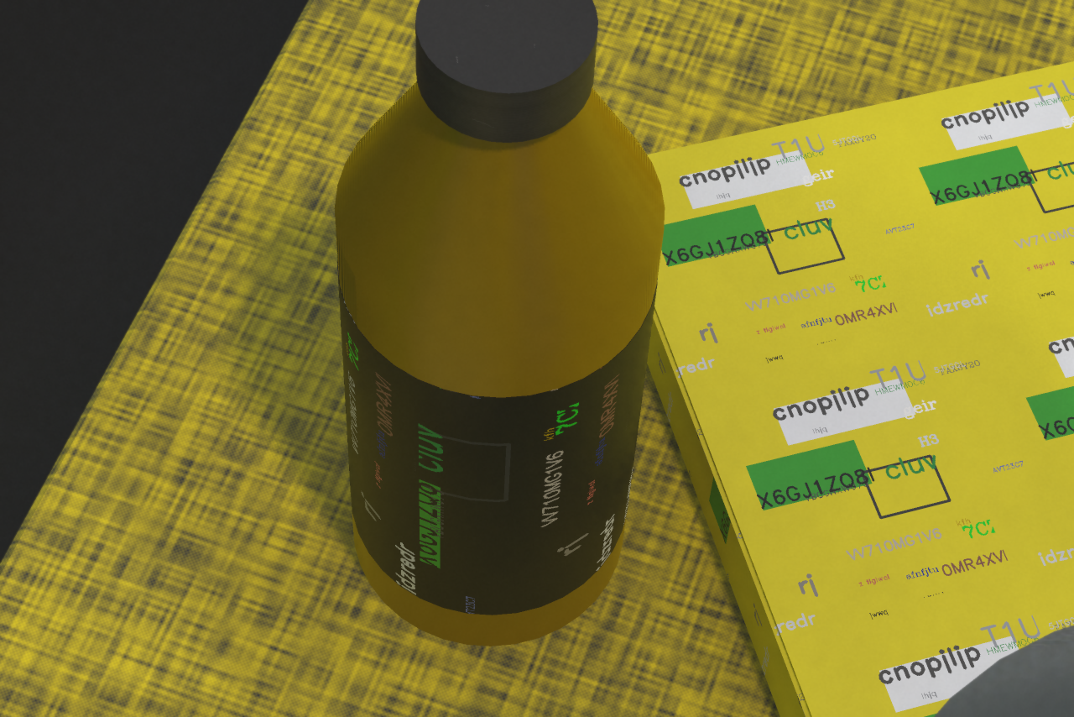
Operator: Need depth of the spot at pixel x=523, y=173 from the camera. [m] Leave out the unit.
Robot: 0.42
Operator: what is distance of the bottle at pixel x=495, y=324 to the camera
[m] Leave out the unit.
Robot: 0.44
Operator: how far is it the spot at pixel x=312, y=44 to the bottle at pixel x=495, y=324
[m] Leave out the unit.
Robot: 0.21
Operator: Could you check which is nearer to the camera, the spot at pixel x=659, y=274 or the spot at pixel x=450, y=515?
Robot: spot at pixel x=450, y=515
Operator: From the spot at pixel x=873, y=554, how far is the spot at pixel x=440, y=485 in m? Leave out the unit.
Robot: 0.10
